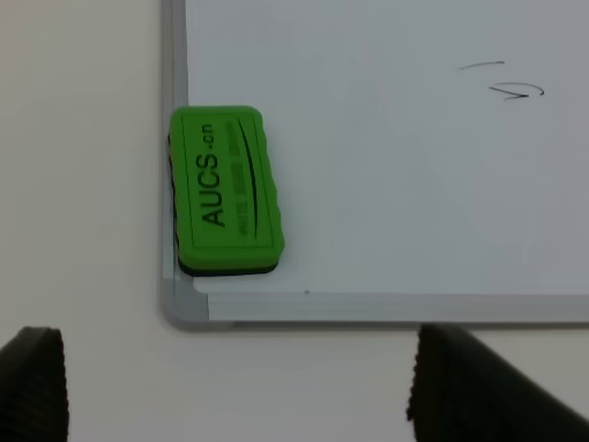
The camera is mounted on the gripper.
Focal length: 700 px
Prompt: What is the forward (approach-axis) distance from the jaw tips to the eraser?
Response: approx. 0.244 meters

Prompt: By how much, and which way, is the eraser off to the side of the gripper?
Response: left by 0.002 meters

